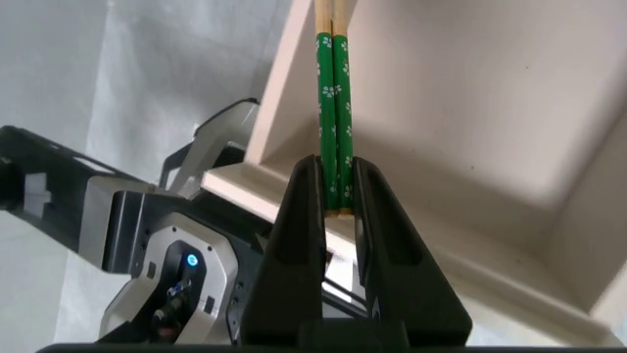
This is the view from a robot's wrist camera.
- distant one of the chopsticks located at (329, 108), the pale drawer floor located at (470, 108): pale drawer floor
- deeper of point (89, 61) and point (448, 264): point (89, 61)
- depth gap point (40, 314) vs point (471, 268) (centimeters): 96.7
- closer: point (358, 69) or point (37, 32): point (358, 69)
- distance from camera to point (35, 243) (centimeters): 111.9
